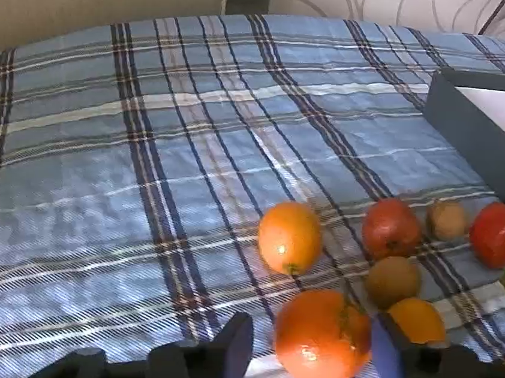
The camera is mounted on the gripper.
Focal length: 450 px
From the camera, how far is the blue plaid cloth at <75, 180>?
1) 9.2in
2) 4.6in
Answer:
1) 9.2in
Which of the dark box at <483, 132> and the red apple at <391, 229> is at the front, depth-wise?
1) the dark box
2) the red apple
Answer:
2) the red apple
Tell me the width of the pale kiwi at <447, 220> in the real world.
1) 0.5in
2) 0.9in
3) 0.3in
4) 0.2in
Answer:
2) 0.9in
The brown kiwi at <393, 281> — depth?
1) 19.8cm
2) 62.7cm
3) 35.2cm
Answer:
1) 19.8cm
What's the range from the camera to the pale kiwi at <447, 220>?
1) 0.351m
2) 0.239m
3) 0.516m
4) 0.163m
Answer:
2) 0.239m
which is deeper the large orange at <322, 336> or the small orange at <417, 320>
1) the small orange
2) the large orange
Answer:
1) the small orange
